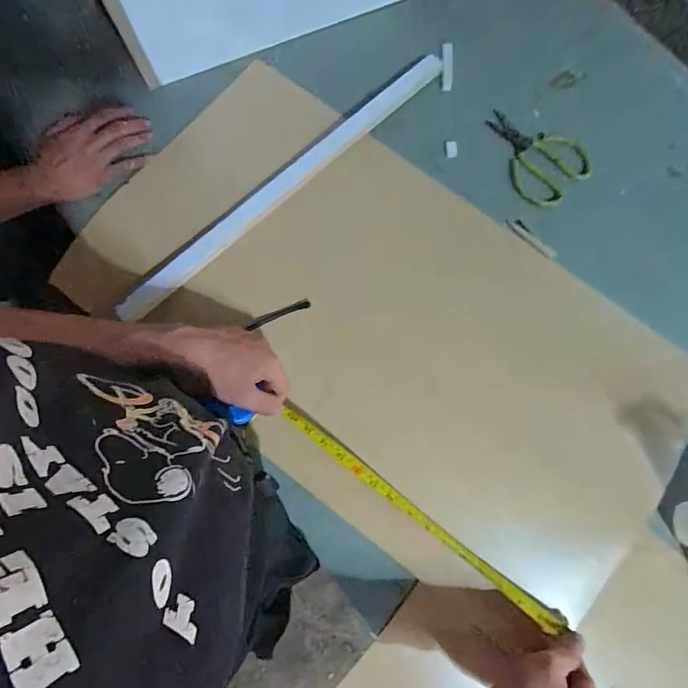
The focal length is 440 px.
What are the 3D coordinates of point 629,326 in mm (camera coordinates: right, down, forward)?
(380, -23, 582)

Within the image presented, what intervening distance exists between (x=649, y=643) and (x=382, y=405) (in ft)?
1.515

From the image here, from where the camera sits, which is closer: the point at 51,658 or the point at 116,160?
the point at 51,658

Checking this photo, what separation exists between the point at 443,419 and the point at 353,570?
24.9 centimetres

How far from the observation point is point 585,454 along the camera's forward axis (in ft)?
1.956

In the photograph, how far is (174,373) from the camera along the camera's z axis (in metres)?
0.446

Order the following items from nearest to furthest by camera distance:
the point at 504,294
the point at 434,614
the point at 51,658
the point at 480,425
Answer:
the point at 51,658 → the point at 434,614 → the point at 504,294 → the point at 480,425

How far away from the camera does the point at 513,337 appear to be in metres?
0.612

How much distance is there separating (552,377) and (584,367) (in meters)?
0.043

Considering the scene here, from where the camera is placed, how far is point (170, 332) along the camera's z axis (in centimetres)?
44.3

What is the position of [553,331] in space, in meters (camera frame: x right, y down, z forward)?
(0.287, -0.017, 0.600)

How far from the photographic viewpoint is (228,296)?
0.585m

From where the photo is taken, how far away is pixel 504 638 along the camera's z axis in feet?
1.603

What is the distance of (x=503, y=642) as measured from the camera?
487mm

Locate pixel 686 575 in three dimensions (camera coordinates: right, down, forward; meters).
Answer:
(0.428, 0.289, 0.547)

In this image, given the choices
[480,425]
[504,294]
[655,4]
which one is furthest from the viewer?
[655,4]

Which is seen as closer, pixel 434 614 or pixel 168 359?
pixel 168 359

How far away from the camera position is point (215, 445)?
1.099 ft

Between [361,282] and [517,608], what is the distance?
43.2cm

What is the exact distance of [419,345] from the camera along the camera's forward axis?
0.629m

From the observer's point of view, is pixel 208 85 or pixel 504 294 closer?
pixel 504 294

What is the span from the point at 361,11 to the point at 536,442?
70.0 centimetres

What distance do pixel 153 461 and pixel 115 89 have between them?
2.308 feet
